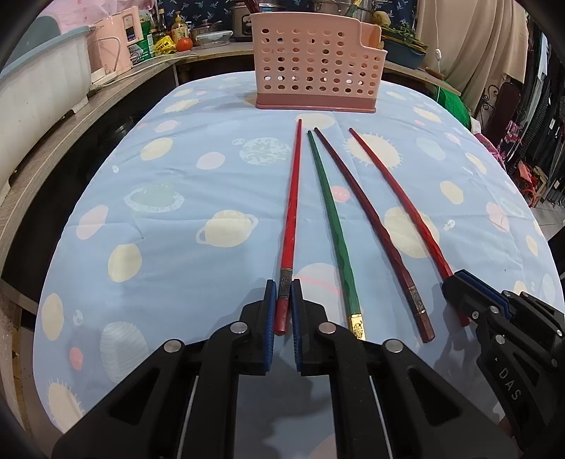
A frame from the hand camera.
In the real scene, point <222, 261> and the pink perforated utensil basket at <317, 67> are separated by 26.2cm, point to point.
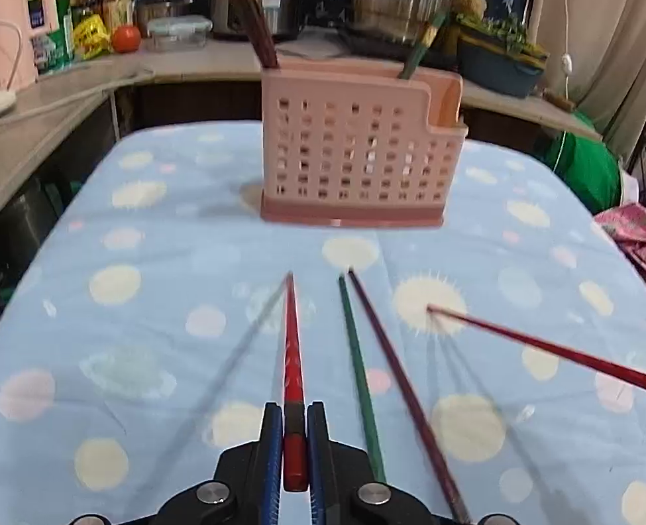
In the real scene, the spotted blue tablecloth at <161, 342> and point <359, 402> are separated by 14.2cm, point to point.
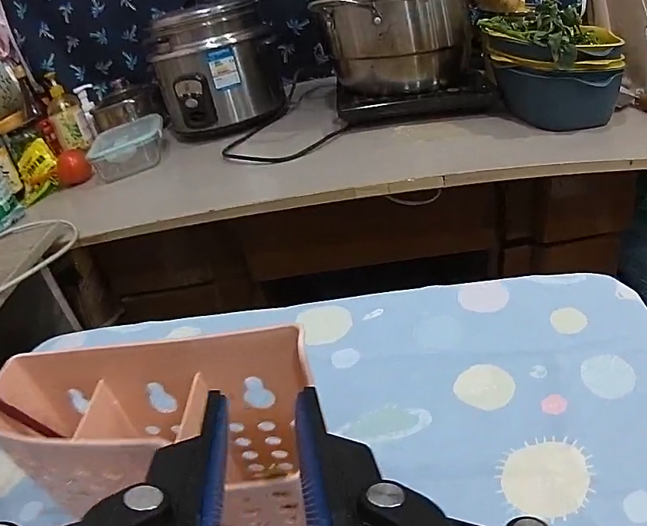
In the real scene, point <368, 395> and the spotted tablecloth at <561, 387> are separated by 15.2cm, point to point.
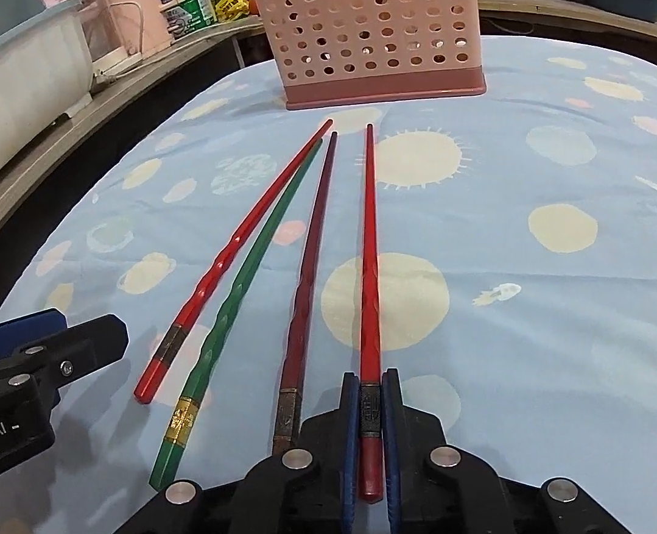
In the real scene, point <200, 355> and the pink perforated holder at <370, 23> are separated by 26.5cm, point to point.
